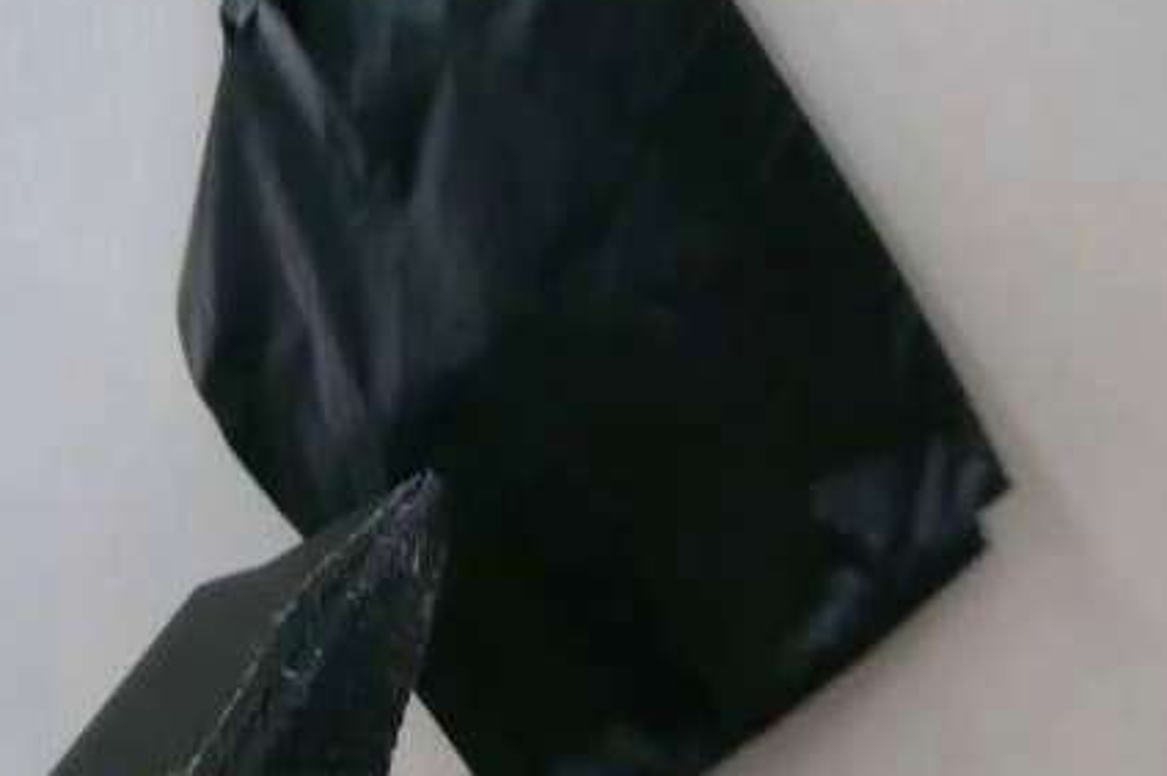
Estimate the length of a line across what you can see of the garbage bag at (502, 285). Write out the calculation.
True size ≈ 31.4 cm
Edges: (241, 455), (790, 98)
Apparent size = √((790 - 241)² + (455 - 98)²) = 655 px
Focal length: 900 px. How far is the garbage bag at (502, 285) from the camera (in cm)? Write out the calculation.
Distance from the camera = focal length · true size / apparent size = 900 · 31.4 / 655 = 43.1 cm
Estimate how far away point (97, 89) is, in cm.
46.0
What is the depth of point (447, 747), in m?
0.559
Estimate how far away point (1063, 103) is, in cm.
35.9
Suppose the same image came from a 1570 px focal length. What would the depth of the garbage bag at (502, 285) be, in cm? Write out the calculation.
Distance from the camera = focal length · true size / apparent size = 1570 · 31.4 / 655 = 75.3 cm
